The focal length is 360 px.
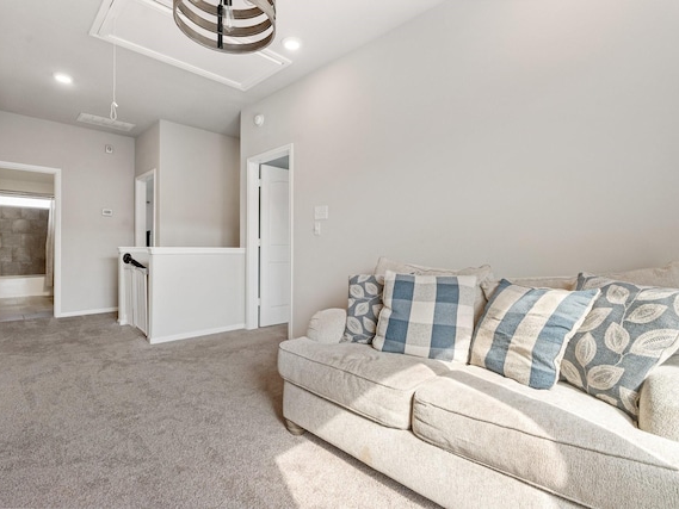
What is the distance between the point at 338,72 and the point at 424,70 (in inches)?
35.3

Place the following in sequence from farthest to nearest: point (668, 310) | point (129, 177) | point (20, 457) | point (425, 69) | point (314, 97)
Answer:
point (129, 177)
point (314, 97)
point (425, 69)
point (20, 457)
point (668, 310)

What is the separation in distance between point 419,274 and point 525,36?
1.47 metres

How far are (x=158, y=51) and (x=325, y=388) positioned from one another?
298cm

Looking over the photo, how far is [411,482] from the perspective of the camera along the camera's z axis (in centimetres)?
138

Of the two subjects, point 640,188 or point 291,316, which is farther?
point 291,316

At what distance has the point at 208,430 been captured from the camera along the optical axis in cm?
190

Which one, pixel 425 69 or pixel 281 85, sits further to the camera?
pixel 281 85

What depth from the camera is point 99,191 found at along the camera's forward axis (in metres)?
5.06

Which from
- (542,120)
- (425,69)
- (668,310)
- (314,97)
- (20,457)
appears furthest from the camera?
(314,97)

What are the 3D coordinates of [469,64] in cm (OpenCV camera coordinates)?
(81, -119, 231)

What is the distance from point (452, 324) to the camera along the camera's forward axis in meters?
1.78

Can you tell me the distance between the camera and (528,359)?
4.84ft

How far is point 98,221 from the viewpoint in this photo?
507 cm

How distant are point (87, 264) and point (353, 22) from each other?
15.4 feet

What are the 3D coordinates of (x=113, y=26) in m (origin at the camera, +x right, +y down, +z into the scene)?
(-1.64, -1.65, 2.58)

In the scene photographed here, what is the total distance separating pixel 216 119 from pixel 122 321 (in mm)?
2782

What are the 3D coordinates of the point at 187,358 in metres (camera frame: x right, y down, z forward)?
(-1.32, 0.90, 3.11)

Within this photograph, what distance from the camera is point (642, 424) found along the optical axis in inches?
44.2

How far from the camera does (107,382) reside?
8.36 ft

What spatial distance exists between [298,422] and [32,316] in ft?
16.3

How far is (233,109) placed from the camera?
4.26m

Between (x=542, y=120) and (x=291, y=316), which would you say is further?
(x=291, y=316)
